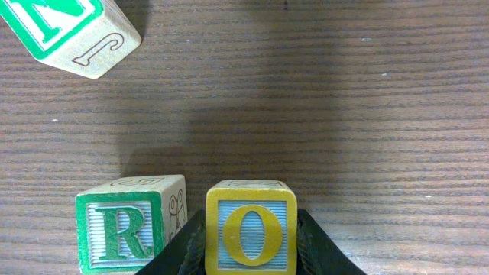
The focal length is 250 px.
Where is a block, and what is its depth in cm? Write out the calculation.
Location: (250, 205)
Edges: (206, 227), (296, 227)
Apparent span = 296 - 206 = 90 px
Real span ~ 2.9 cm
Distance = focal length * real span / apparent span = 250 * 2.9 / 90 = 8.1 cm
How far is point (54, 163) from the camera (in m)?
0.114
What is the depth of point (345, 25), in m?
0.109
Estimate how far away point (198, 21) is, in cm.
11.0
